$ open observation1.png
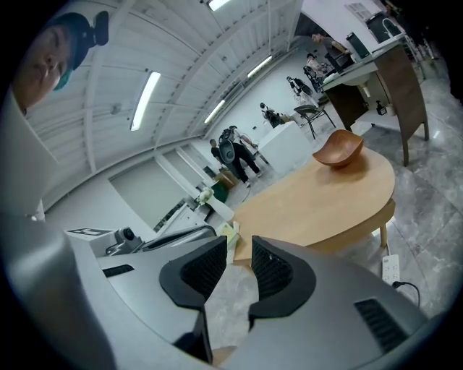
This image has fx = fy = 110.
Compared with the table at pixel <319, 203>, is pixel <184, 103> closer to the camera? no
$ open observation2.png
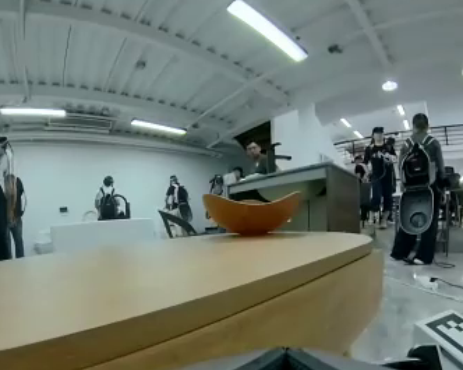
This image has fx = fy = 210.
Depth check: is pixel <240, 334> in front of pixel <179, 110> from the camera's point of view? yes
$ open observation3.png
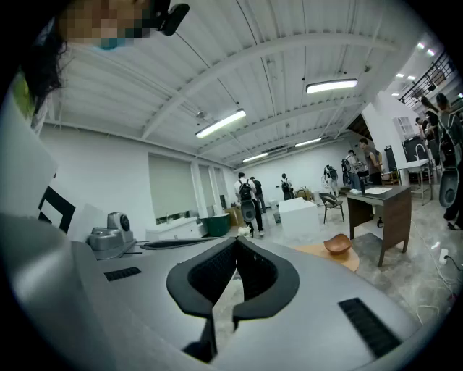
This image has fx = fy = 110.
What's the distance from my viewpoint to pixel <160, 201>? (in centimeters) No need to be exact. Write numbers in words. two hundred twenty-nine centimetres
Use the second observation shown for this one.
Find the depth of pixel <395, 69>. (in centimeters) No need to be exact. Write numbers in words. two hundred forty-six centimetres
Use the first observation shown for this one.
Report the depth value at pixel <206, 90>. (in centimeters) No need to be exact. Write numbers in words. two hundred sixty-five centimetres
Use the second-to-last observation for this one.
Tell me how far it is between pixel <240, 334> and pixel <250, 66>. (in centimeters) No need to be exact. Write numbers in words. three hundred sixty-seven centimetres
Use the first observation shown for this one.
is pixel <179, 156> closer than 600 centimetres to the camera yes
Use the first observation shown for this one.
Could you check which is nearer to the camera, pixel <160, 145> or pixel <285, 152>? pixel <285, 152>
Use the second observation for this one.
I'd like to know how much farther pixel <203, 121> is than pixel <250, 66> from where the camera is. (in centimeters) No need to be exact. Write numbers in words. one hundred fifty-four centimetres
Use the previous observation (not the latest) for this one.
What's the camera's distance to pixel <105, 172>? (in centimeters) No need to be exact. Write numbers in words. four hundred sixty-one centimetres
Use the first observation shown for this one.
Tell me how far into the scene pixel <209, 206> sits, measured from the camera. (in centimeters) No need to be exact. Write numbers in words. three hundred twenty-two centimetres
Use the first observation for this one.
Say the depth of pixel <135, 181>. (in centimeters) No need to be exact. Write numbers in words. two hundred fourteen centimetres
